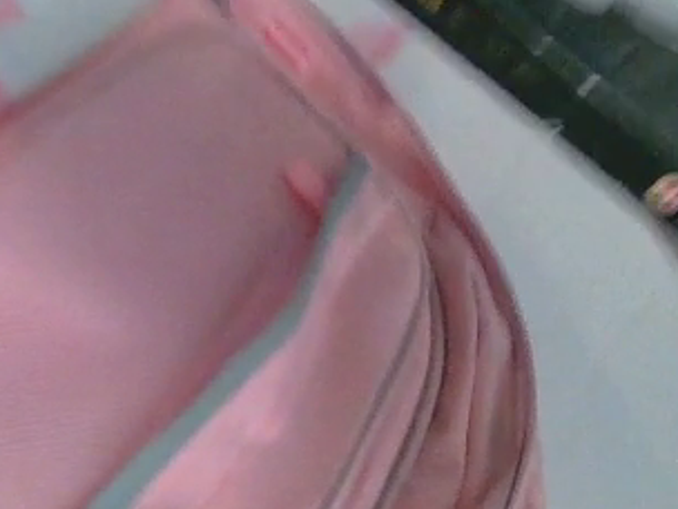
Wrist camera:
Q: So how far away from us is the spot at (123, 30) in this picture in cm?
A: That's 31.9 cm.
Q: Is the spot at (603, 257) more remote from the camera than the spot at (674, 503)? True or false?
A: true
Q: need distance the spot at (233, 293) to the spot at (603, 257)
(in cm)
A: That's roughly 35.9 cm.
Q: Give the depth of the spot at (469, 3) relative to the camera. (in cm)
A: Its depth is about 16.0 cm.
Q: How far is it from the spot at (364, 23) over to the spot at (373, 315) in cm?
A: ~28.6 cm
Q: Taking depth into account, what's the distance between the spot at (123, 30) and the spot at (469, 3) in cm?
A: roughly 19.3 cm
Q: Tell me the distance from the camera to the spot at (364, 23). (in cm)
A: Approximately 54.6 cm.
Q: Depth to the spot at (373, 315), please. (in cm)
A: I'd say 31.0 cm.
